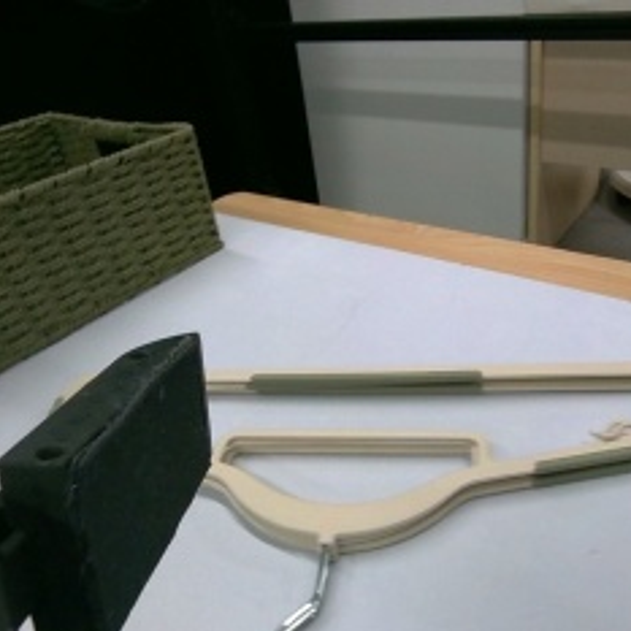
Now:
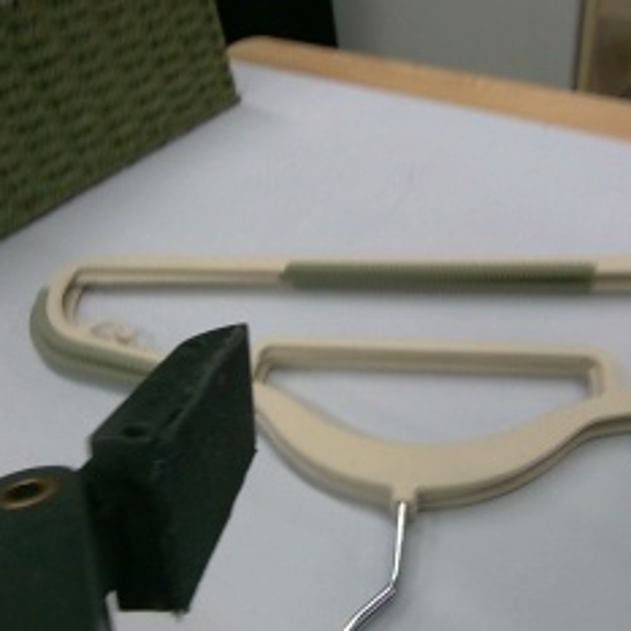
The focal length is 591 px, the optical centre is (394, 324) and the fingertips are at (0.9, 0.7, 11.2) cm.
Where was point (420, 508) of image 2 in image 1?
[340, 552]
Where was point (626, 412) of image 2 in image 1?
[495, 477]
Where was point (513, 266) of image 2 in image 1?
[422, 374]
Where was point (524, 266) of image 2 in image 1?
[429, 374]
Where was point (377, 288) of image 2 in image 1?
[321, 393]
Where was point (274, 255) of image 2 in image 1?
[243, 370]
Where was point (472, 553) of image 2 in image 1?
[377, 583]
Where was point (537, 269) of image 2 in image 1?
[439, 376]
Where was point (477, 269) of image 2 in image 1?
[395, 377]
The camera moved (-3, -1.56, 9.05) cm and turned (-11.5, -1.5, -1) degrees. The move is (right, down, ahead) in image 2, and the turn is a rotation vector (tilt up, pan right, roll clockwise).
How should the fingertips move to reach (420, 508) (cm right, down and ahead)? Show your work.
Same point in image 1: (340, 552)
Lens distortion: small
With the camera's turn undone = (340, 552) rotated by (11.5, 1.5, 1) degrees = (355, 423)
Parallax in y = 423 - 508 = -85 px
Pixels from centre = 423 - 324 = 99 px
Depth = (focal length * move down - pixels from centre * move ahead) / parallax = (591 * (-1.56) - 99 * 9.05) / (-85) = (-921.96 - 895.95) / (-85) = -1817.91 / (-85) = 21.4 cm
Right of the camera = (x - centre x) * depth / focal length = (420 - 394) * 21.4 / 591 = 0.9 cm
Down from the camera = (y - centre y) * depth / focal length = (508 - 324) * 21.4 / 591 = 6.7 cm
Offset = (right, down, depth) - fingertips = (0.9, 6.7, 21.4) - (0.9, 0.7, 11.2) = (0.0, 6.0, 10.2) cm
Between the fingers? no
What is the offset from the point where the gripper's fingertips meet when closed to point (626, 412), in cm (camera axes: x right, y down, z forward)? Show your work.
Same point in image 1: (495, 477)
Lens distortion: small
With the camera's turn undone = (495, 477) rotated by (11.5, 1.5, 1) degrees = (506, 357)
Parallax in x = 506 - 626 = -120 px
Pixels from centre = 506 - 394 = 112 px
Depth = (focal length * move right - pixels from centre * move ahead) / parallax = (591 * (-3) - 112 * 9.05) / (-120) = (-1773 - 1013.6) / (-120) = -2786.6 / (-120) = 23.2 cm
Right of the camera = (x - centre x) * depth / focal length = (626 - 394) * 23.2 / 591 = 9.1 cm
Down from the camera = (y - centre y) * depth / focal length = (412 - 324) * 23.2 / 591 = 3.5 cm
Offset = (right, down, depth) - fingertips = (9.1, 3.5, 23.2) - (0.9, 0.7, 11.2) = (8.2, 2.8, 12.0) cm
Between the fingers? no
